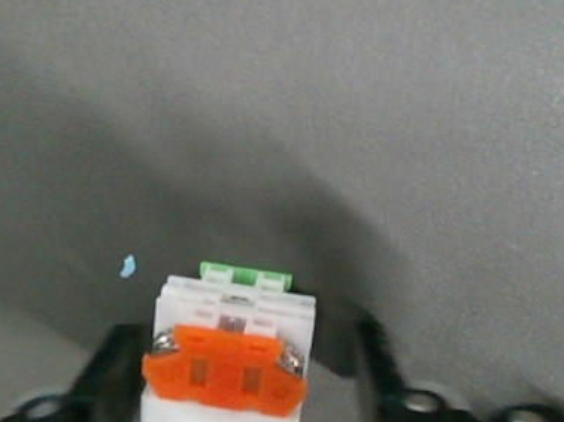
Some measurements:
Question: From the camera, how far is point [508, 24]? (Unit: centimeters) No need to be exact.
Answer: 12 cm.

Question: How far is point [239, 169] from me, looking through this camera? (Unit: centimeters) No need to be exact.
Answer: 14 cm.

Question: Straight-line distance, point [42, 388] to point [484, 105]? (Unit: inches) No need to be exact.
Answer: 6 in.

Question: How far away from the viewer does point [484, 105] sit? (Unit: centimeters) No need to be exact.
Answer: 13 cm.

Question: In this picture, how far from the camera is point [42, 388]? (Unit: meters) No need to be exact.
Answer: 0.17 m.

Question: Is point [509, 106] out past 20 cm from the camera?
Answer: No.

